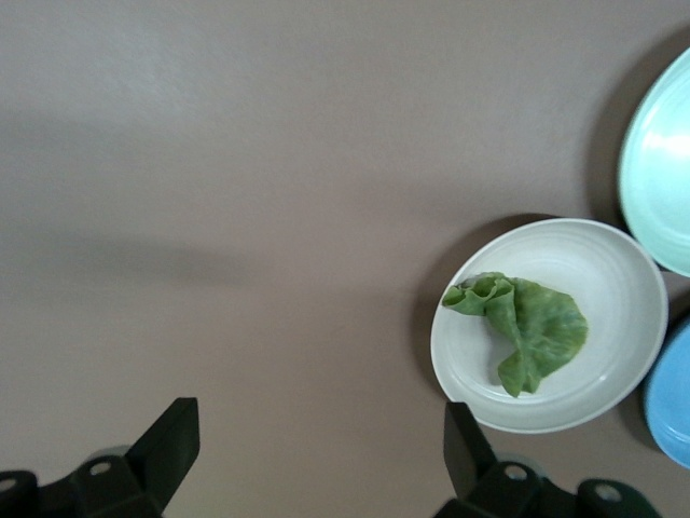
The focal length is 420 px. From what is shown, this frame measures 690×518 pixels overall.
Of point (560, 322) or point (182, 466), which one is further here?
point (560, 322)

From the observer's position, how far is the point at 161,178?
1.054 ft

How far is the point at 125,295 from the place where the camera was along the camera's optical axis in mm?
351

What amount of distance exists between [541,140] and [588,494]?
0.286 meters

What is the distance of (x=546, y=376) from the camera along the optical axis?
1.242ft

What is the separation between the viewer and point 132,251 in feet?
1.112

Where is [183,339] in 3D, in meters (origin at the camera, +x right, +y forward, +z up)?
(-0.144, 0.365, -0.066)

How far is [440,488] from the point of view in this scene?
42.5cm

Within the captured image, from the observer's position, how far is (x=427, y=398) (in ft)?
1.286

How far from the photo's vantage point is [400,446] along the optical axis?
0.408 metres

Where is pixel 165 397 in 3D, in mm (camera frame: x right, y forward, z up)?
(-169, 383, -124)

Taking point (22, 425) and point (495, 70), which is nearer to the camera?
point (495, 70)

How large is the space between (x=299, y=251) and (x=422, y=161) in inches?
4.78

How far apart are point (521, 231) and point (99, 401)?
40.0 centimetres

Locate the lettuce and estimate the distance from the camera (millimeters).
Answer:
(523, 329), 353 millimeters

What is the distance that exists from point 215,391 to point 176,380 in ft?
0.118

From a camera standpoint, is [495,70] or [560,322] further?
[560,322]

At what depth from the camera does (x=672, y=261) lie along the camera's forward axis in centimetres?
33.3
